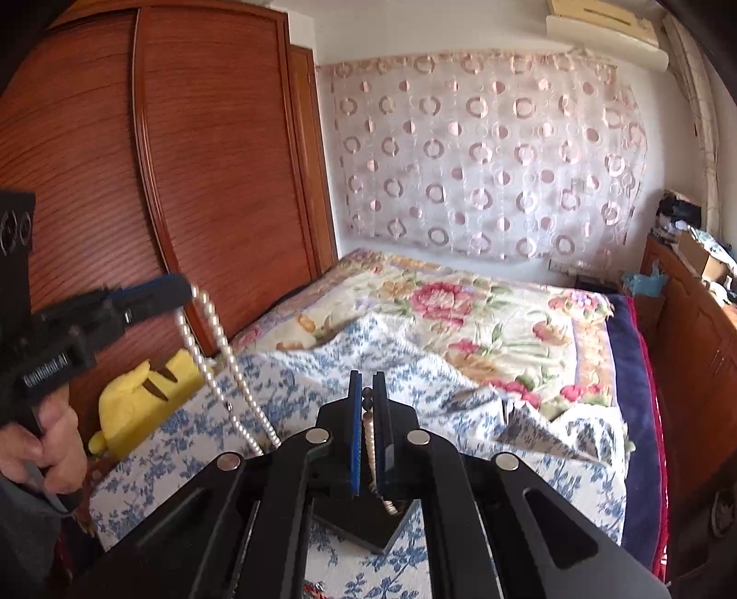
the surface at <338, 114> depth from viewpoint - 1.81 metres
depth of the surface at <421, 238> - 2.09 metres
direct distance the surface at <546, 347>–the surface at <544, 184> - 1.24 metres
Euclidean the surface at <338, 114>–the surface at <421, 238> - 1.20 metres
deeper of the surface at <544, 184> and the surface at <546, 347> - the surface at <544, 184>
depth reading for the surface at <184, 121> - 0.64 metres
